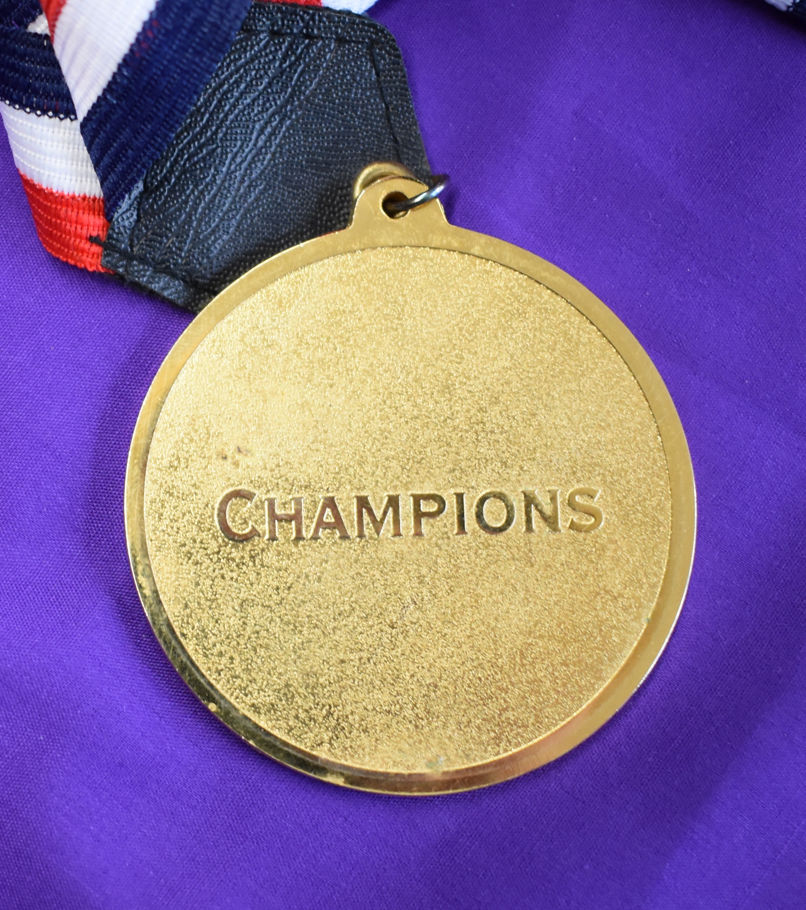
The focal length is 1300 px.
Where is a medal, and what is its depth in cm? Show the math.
Position in the image: (408, 505)
Edges: (362, 173), (485, 783)
Span in pixels = √((485 − 362)² + (783 − 173)²) = 622 px
Real span ≈ 6.8 cm
Distance from the camera = focal length × real span / span in pixels = 1300 × 6.8 / 622 = 14.2 cm
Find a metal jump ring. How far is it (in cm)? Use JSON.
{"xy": [418, 197], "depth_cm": 14.4}
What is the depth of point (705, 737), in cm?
14.6
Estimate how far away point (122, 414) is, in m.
0.15
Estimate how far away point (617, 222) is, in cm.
14.9
